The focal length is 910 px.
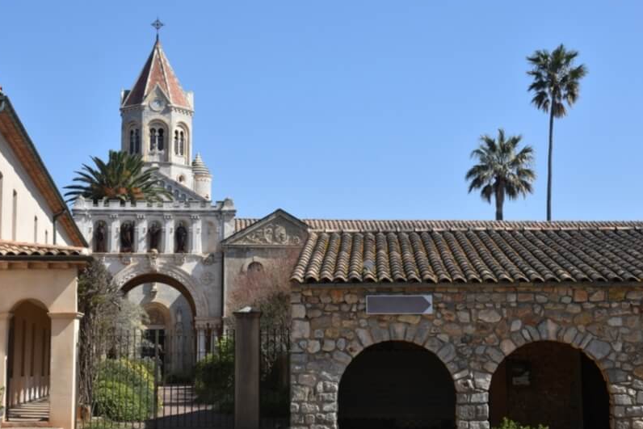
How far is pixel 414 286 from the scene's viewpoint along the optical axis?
51.3ft

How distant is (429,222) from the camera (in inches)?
2213

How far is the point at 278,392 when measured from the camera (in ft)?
75.6

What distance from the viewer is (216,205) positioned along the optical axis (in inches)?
2308

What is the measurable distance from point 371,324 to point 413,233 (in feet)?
13.5

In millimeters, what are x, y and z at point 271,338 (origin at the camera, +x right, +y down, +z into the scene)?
(-1784, 4396, 32174)

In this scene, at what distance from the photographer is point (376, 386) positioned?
18210 millimetres

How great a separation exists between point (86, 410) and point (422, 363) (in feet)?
25.3

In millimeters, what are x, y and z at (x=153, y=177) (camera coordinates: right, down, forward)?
(-12825, -2828, 69277)

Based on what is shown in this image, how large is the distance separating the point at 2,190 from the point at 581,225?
4027 centimetres

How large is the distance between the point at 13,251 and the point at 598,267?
11619 mm

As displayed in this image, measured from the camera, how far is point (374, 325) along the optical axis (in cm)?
1556

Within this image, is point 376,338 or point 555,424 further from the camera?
point 555,424

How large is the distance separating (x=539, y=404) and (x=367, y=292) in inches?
204

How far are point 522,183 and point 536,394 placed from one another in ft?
135

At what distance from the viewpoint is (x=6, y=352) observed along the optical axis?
18897 mm

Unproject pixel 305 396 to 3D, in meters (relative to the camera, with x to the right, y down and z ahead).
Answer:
(-0.27, 3.09, 15.50)

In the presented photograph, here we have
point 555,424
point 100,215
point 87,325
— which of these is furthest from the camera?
point 100,215

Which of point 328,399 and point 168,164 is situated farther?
point 168,164

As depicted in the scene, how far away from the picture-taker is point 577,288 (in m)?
15.7

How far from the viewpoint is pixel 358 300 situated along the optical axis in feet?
51.2

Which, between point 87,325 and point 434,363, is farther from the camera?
point 87,325

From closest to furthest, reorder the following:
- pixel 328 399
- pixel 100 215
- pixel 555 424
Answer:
pixel 328 399
pixel 555 424
pixel 100 215
